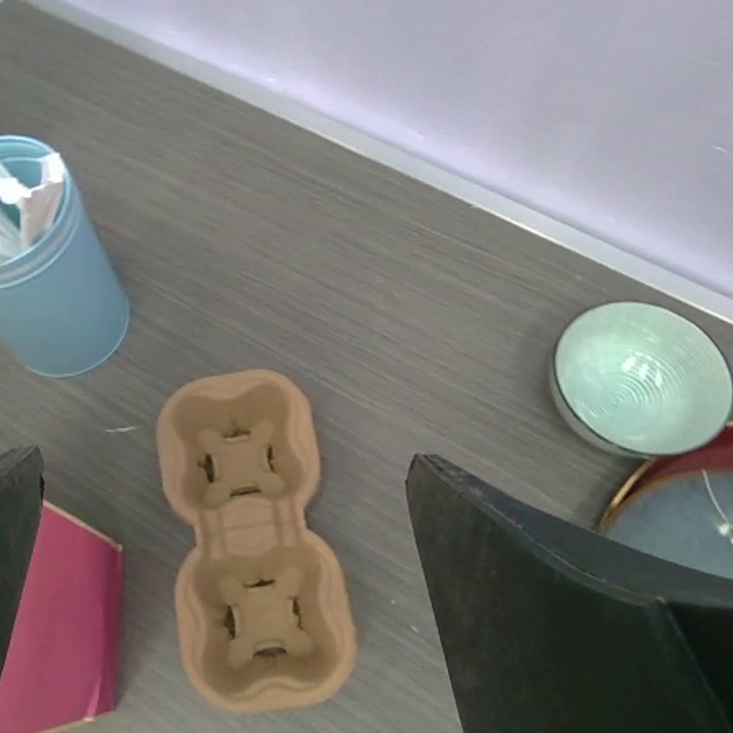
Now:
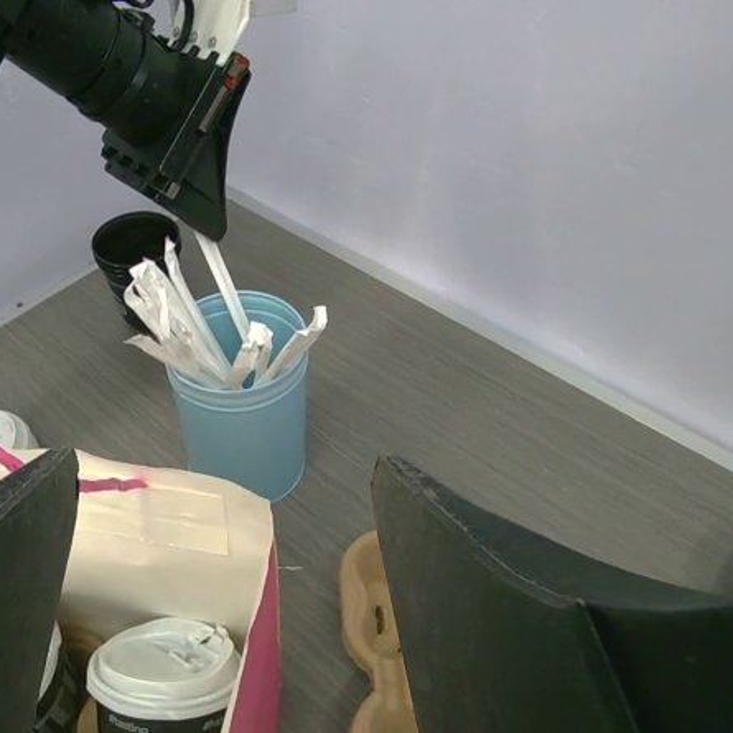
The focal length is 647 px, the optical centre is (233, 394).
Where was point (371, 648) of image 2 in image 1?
[192, 504]
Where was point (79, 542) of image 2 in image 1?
out of view
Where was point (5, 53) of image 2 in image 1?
moved
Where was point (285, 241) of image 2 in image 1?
[90, 48]
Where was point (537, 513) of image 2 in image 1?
[371, 326]
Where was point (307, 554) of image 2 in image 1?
[139, 412]
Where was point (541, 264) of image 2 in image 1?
[362, 38]
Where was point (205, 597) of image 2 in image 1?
out of view
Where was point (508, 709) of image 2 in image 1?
on the gripper
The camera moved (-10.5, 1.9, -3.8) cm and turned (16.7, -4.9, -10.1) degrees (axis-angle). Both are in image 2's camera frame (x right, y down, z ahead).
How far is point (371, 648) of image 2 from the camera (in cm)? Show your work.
Match in image 1: (192, 504)
Lens distortion: small
Corrected for the turn = (192, 504) rotated by (-16.7, 4.9, 10.1) degrees = (208, 708)
Parallax in x = 208 − 371 = -163 px
Pixels from centre = 208 − 233 = -25 px
Depth = (focal length × move right − pixels from centre × move ahead) ÷ parallax = (647 × (-10.5) − (-25) × (-3.8)) ÷ (-163) = (-6793.5 − 95) ÷ (-163) = -6888.5 ÷ (-163) = 42.3 cm
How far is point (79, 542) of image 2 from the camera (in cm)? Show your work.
Match in image 1: out of view, so can't triangulate
Estimated depth ≈ 31.6 cm
